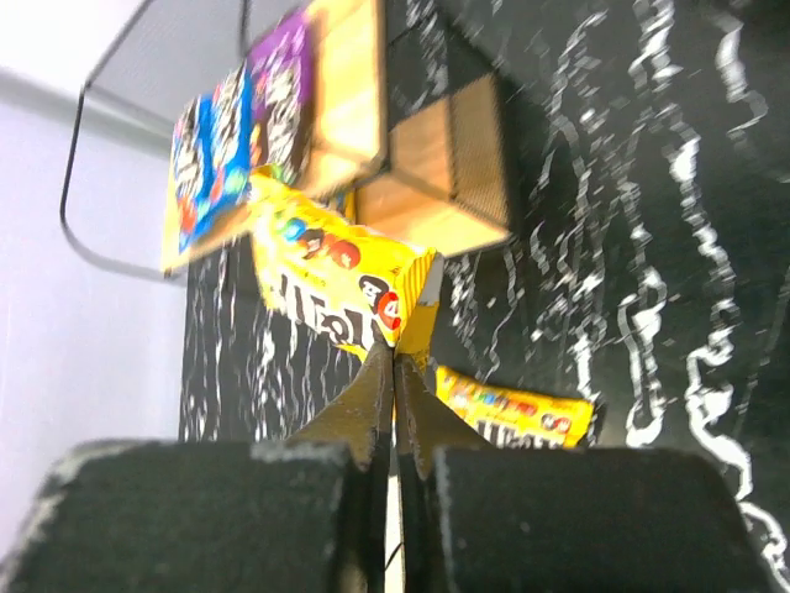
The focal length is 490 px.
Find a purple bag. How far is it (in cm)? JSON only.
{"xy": [280, 58], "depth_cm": 32.8}
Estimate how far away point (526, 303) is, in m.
0.382
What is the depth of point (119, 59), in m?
0.405
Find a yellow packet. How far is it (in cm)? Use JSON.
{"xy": [341, 278], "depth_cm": 14.3}
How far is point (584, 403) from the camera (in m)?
0.329
